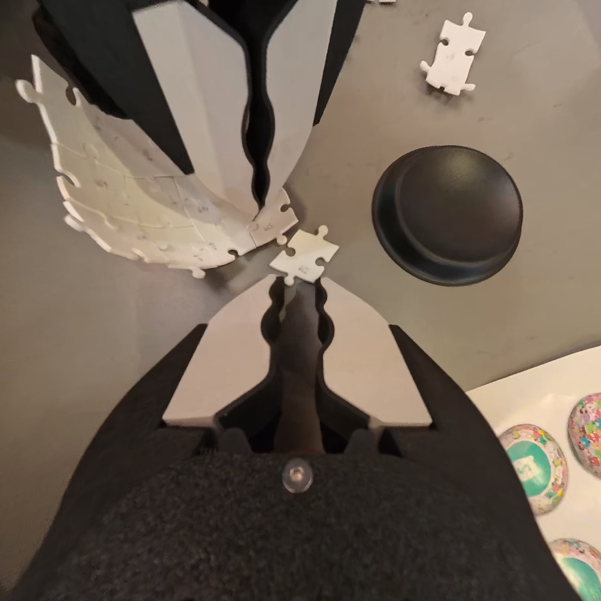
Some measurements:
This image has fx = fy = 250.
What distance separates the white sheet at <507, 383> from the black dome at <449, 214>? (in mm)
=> 99mm
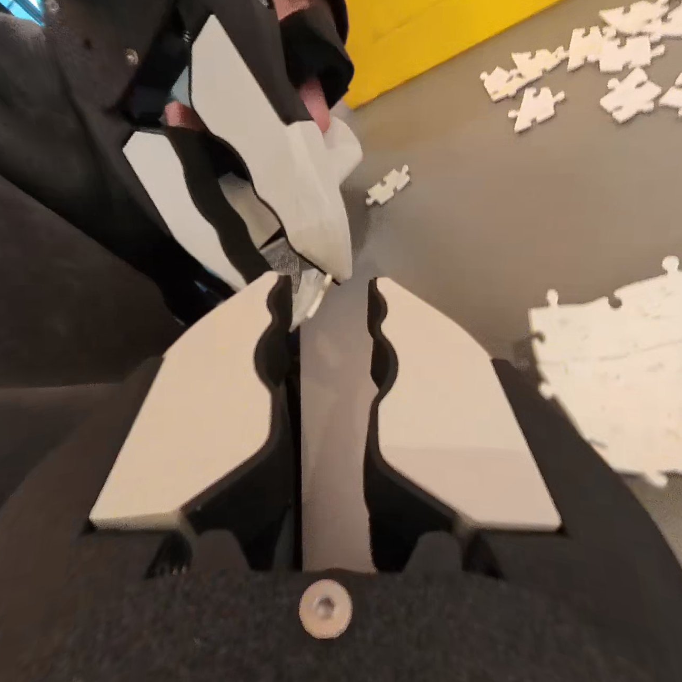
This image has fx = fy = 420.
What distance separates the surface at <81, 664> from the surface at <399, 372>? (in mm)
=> 65mm
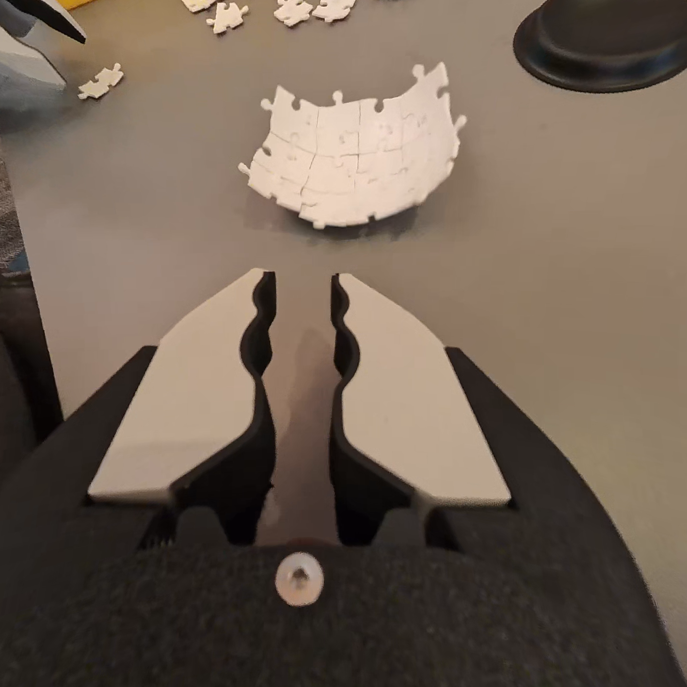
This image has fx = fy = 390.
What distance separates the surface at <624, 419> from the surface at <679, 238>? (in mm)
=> 86mm
